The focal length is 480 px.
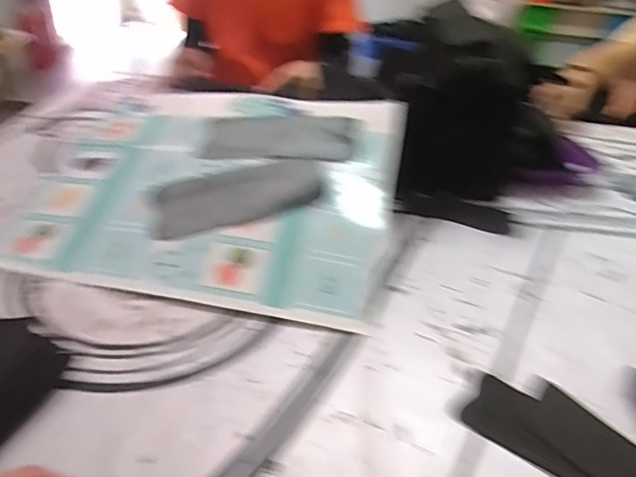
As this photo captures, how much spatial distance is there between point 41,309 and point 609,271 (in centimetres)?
72.4

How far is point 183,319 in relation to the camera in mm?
537

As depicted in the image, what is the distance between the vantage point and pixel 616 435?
18.25 inches

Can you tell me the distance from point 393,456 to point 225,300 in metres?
0.245

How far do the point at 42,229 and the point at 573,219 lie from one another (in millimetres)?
796

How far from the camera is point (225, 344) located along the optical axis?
0.510 meters

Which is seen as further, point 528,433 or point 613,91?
point 613,91

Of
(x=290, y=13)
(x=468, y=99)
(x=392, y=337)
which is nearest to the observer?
(x=392, y=337)

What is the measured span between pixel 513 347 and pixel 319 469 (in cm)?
25.9

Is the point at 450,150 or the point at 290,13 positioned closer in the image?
the point at 450,150

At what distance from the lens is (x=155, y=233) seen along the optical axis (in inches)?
23.75

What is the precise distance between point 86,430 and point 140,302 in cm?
16.4

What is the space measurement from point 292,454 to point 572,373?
12.23 inches

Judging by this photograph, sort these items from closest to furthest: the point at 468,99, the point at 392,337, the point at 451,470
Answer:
1. the point at 451,470
2. the point at 392,337
3. the point at 468,99

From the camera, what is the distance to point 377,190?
2.183 ft

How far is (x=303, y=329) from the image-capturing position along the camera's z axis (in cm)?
53.3

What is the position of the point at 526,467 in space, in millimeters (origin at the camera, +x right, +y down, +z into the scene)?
(185, 204, 430)

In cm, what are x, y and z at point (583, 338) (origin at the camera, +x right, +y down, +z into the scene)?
(30.4, 11.5, 55.5)

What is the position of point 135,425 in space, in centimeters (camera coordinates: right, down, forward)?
(-16.1, 16.5, 42.8)

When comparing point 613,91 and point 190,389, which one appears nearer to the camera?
point 190,389

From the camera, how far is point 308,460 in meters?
0.419

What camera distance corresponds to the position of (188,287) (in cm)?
55.8

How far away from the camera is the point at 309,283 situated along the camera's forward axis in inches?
22.15
